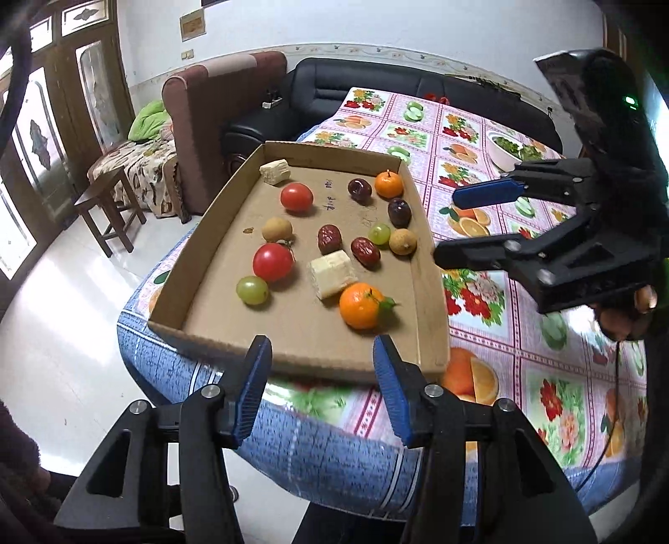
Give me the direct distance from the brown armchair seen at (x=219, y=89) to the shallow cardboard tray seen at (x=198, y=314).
Approximately 138.0 cm.
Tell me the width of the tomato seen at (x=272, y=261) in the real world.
Approximately 3.1 cm.
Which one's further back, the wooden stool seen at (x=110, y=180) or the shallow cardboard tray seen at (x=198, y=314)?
The wooden stool.
